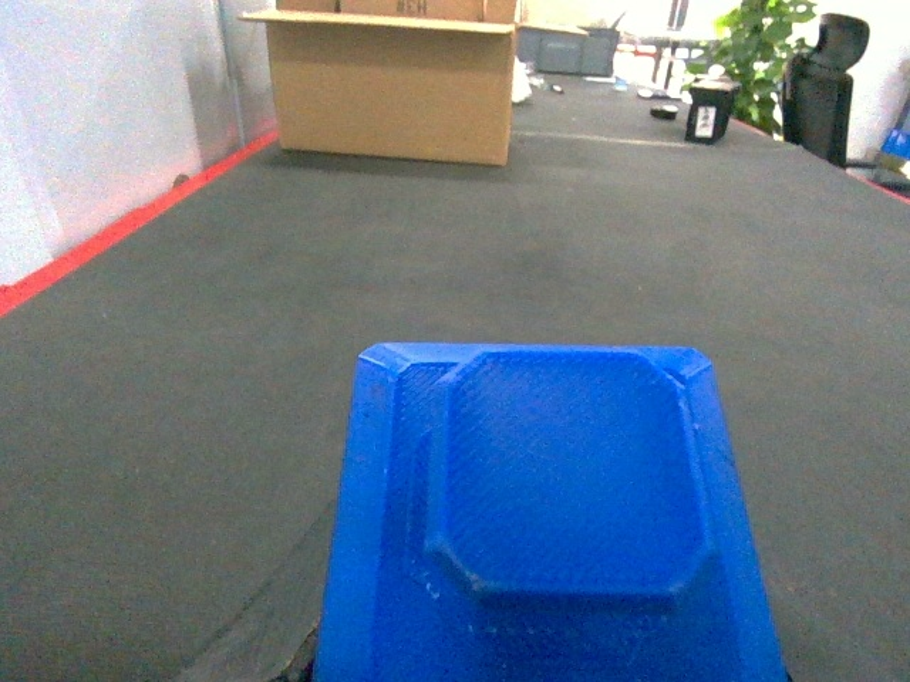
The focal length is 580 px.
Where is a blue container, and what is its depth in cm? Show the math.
Location: (542, 526)
Edges: (339, 512), (745, 512)
Size in the image = 745 - 339 = 406 px
Physical size ~ 4.6 cm
Depth = focal length * physical size / size in the image = 580 * 4.6 / 406 = 6.6 cm
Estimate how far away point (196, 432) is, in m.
0.433
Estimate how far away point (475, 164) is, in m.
1.158
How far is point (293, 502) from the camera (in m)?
0.380
